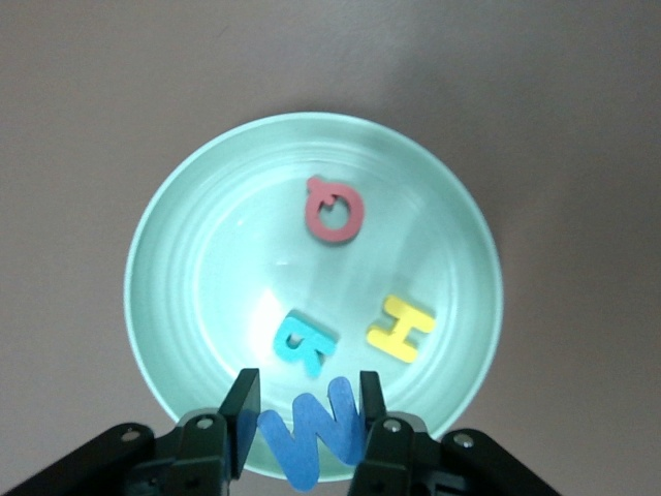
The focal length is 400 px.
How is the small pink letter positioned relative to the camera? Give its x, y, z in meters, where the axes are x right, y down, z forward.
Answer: [-0.005, -0.032, 0.218]
